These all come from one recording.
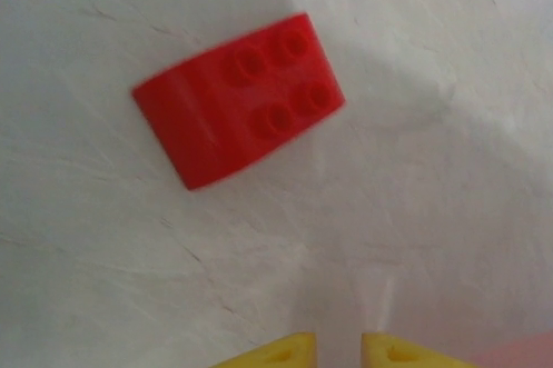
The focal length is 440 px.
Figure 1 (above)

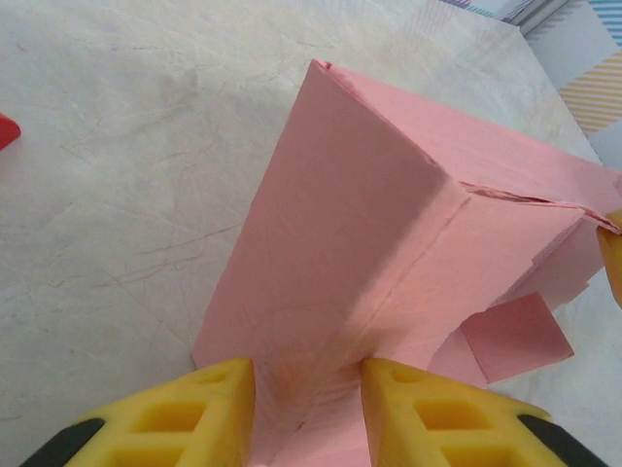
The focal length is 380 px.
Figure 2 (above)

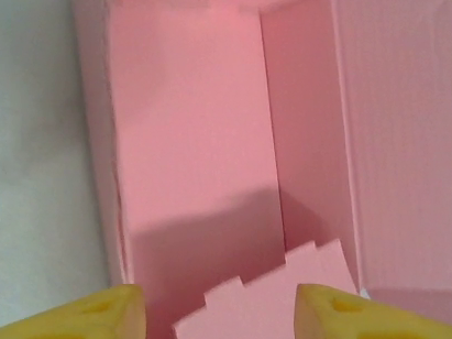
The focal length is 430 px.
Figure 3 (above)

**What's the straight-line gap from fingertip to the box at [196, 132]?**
roughly 10.7 centimeters

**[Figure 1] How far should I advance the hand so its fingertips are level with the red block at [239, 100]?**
About 4.8 centimeters, forward only.

